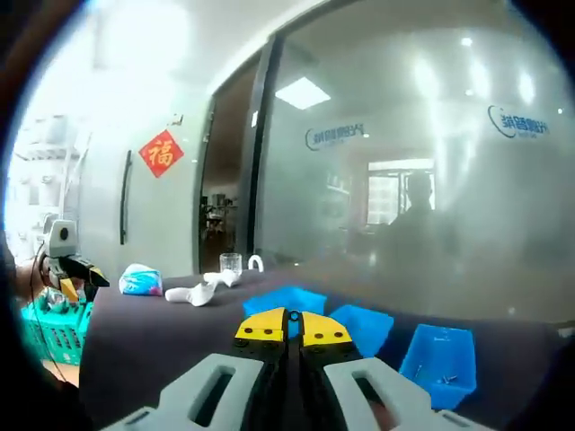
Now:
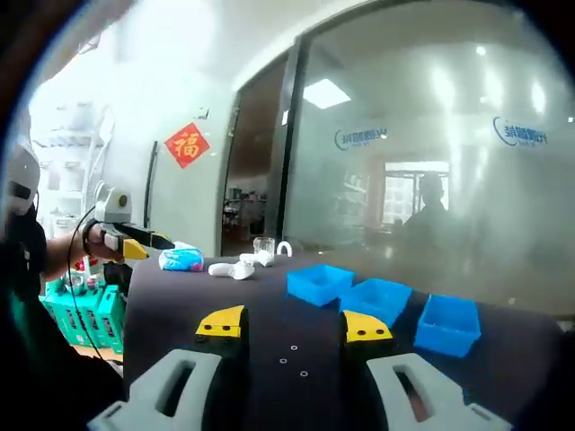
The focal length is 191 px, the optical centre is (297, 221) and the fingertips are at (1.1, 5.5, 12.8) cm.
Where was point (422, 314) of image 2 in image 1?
[408, 351]
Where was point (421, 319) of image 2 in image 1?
[407, 356]
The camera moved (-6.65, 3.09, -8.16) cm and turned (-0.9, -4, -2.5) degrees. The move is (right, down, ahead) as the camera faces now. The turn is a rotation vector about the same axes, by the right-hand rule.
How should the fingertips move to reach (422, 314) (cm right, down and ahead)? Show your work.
Same point in image 1: (408, 351)
Lens distortion: too large to triangulate
Estimated depth ≈ 25.2 cm
Right of the camera ≈ 21.9 cm
Down from the camera ≈ 16.4 cm
From the fingertips = (right, down, depth) - fingertips = (21.9, 16.4, 25.2) - (1.1, 5.5, 12.8) = (20.8, 10.9, 12.4) cm
Would the fingertips close on that exact spot? no
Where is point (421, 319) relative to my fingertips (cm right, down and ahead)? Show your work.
Same point in image 1: (407, 356)
Lens distortion: too large to triangulate
Estimated depth ≈ 24.0 cm
Right of the camera ≈ 20.9 cm
Down from the camera ≈ 16.5 cm
From the fingertips = (right, down, depth) - fingertips = (20.9, 16.5, 24.0) - (1.1, 5.5, 12.8) = (19.8, 11.0, 11.2) cm
Would the fingertips close on that exact spot? no
